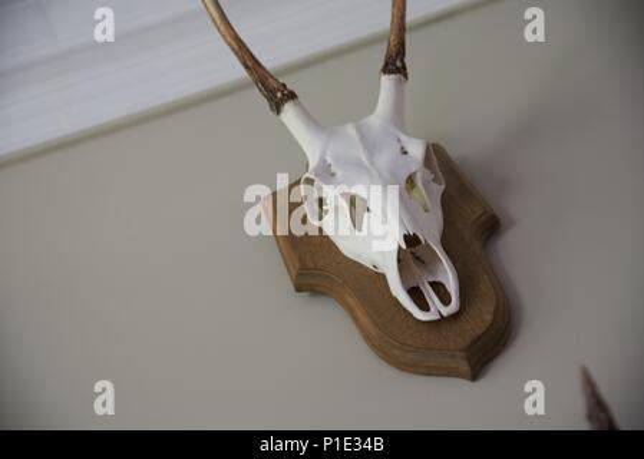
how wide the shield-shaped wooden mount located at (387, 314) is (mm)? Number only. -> 153
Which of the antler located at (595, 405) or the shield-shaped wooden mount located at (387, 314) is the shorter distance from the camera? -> antler
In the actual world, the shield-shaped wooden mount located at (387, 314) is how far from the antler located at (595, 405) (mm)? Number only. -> 249
